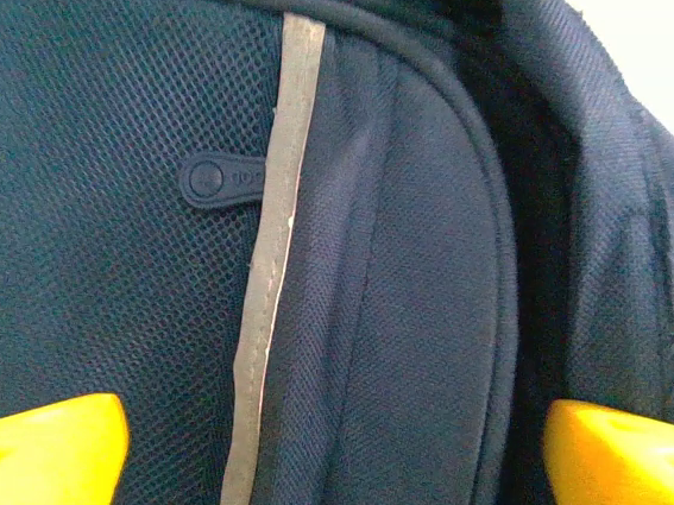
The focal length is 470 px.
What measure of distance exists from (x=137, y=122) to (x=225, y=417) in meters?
0.076

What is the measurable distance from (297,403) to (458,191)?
0.194 ft

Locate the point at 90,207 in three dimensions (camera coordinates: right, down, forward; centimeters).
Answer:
(-6.3, -1.2, 11.8)

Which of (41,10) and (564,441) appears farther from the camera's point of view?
(41,10)

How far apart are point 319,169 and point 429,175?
0.082 ft

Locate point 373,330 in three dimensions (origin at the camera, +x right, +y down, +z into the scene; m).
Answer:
(0.008, 0.018, 0.108)

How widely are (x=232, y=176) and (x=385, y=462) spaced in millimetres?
75

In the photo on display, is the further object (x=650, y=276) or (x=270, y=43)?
(x=270, y=43)

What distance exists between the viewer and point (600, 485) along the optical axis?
76mm

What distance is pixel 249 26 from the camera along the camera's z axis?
11.1 cm

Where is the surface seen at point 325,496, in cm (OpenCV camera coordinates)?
(-0.3, 5.6, 10.8)

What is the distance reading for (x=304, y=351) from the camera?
4.12 inches

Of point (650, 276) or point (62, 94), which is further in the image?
point (62, 94)

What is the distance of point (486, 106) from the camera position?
0.343ft

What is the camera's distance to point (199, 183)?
0.112m

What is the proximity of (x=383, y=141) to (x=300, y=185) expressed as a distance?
22 millimetres

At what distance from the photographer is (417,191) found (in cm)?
10.7

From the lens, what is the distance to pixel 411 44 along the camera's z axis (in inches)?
4.21

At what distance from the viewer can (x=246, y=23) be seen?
0.366 feet

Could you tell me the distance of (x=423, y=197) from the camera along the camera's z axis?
0.107 meters
